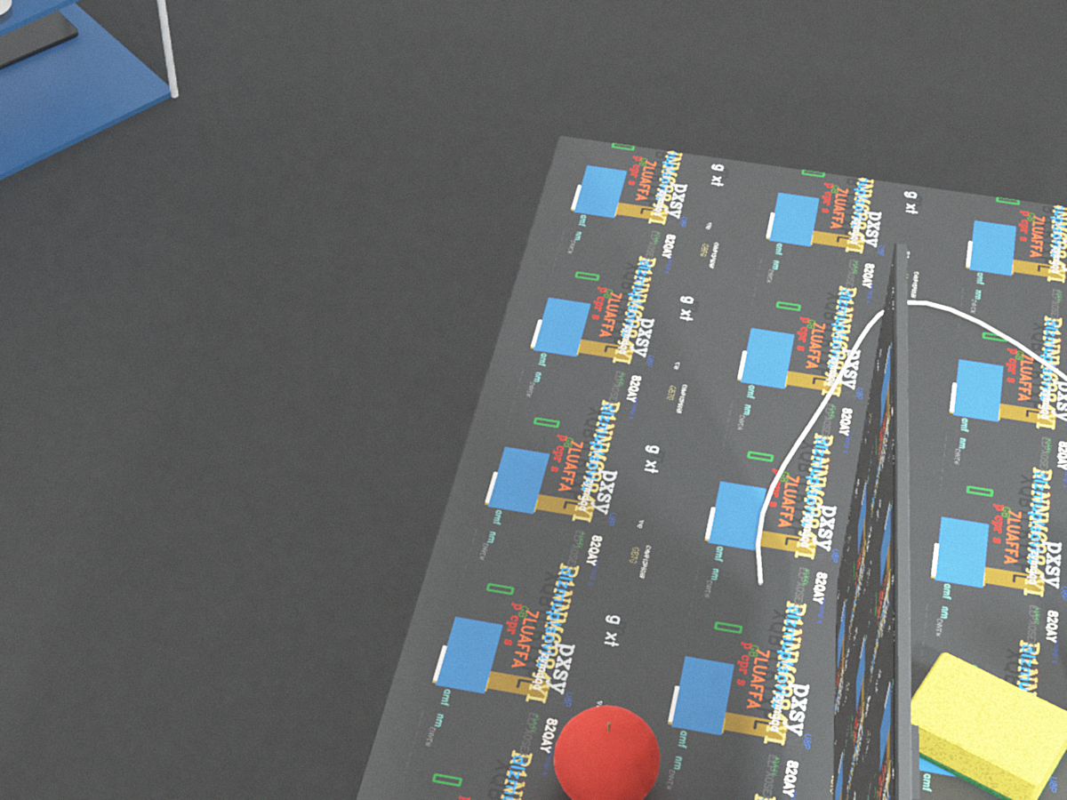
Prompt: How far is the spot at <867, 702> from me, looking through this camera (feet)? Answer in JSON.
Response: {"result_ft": 4.5}

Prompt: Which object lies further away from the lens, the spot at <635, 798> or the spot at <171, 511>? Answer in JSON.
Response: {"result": "spot at <171, 511>"}

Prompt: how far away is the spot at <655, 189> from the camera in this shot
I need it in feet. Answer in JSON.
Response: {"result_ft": 7.1}

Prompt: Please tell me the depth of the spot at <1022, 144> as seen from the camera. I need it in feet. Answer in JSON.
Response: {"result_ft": 10.5}

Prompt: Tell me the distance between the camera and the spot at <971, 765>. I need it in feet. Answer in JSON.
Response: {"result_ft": 5.5}

